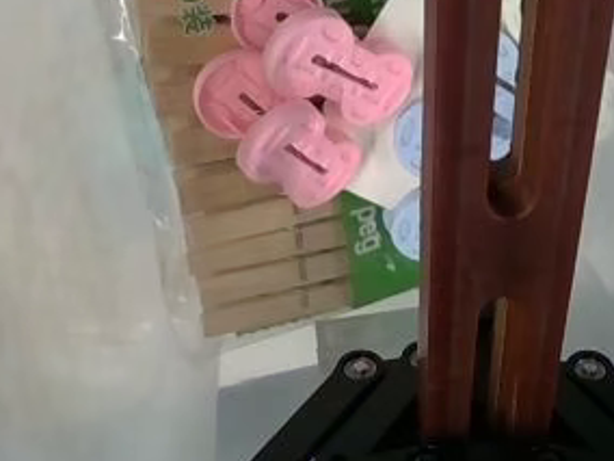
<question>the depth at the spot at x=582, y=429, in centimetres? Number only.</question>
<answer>13.6</answer>
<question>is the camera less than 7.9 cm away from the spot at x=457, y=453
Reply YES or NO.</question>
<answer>NO</answer>
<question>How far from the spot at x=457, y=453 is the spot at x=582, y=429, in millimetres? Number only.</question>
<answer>25</answer>
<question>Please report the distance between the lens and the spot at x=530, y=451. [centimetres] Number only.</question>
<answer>12.4</answer>
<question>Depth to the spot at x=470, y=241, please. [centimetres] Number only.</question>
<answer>11.1</answer>
